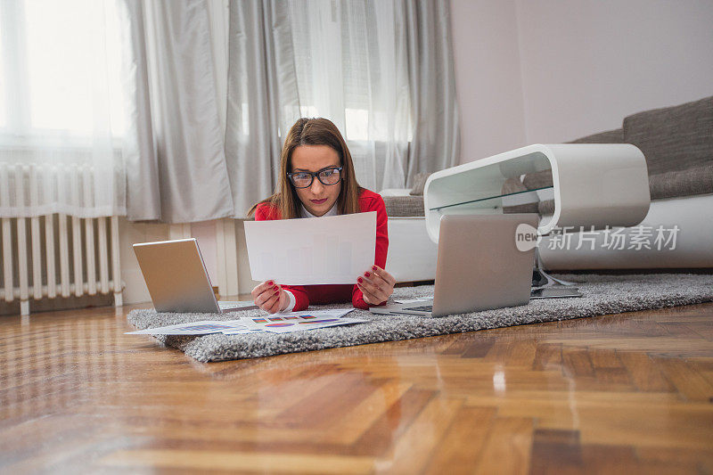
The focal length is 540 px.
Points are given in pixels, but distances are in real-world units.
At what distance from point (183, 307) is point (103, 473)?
4.18 ft

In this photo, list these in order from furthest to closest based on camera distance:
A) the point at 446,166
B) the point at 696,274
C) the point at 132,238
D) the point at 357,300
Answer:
1. the point at 446,166
2. the point at 132,238
3. the point at 696,274
4. the point at 357,300

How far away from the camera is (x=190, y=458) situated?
0.52 meters

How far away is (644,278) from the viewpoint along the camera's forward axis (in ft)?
7.40

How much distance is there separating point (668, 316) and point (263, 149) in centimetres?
246

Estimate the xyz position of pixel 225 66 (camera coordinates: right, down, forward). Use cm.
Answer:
(-80, -105, 330)

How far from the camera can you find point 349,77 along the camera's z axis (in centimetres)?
365

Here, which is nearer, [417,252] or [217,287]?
[417,252]

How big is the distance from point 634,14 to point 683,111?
50.5 inches

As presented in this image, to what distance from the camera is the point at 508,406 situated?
2.03ft

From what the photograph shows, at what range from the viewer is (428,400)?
66 centimetres

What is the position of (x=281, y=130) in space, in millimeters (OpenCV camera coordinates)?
(-470, -667, 3355)

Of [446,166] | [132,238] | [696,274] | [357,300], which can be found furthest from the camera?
[446,166]

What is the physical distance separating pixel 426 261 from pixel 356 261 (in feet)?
5.35

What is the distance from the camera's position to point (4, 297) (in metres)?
2.62

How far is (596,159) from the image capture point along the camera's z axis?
1.78 m

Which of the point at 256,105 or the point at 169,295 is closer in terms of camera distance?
the point at 169,295

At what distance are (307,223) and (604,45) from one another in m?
3.32

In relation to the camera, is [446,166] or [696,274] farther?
[446,166]

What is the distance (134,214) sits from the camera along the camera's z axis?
115 inches

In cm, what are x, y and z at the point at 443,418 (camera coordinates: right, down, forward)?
(10, 20, 59)

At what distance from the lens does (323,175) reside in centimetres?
146

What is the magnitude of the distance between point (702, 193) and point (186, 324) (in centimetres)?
195
